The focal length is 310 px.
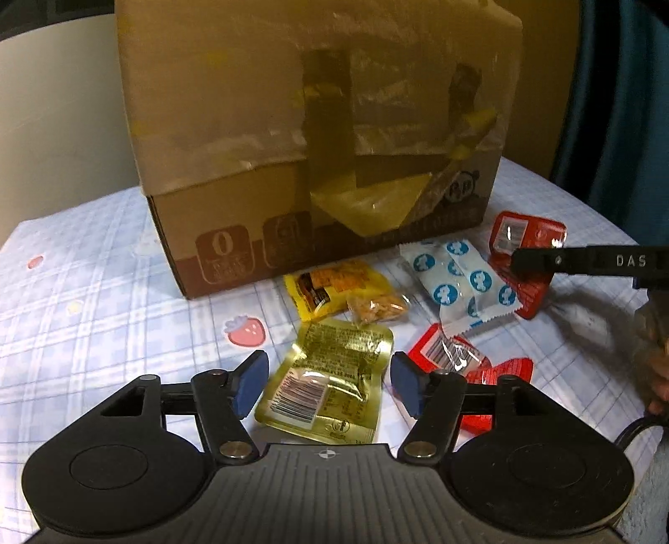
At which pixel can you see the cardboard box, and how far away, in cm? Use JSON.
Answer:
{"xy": [318, 126], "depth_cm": 17.0}

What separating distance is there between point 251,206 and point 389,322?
12.0 centimetres

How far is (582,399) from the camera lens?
15.1 cm

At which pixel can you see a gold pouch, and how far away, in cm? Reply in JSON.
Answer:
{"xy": [323, 379], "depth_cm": 16.2}

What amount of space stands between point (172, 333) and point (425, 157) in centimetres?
22.1

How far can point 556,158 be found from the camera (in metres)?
0.59

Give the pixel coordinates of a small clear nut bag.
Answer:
(378, 310)

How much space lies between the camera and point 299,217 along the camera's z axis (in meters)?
0.21

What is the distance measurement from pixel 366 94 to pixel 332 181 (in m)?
0.06

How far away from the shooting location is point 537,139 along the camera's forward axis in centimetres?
54.4

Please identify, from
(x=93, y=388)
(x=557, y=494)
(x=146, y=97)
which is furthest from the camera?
(x=93, y=388)

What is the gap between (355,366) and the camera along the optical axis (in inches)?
6.58

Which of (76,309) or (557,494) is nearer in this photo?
(557,494)

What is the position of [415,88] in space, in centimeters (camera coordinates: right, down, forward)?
(5.6, -13.0, 17.4)

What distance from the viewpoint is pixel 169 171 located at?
0.507 ft

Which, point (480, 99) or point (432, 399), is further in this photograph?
point (480, 99)

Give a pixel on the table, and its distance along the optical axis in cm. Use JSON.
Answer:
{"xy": [105, 293], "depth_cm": 22.3}

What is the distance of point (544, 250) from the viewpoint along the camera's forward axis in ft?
0.58

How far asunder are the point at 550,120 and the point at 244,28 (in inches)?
28.46

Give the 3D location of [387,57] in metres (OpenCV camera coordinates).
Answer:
(0.034, -0.138, 0.153)

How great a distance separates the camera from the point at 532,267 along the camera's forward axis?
0.19m
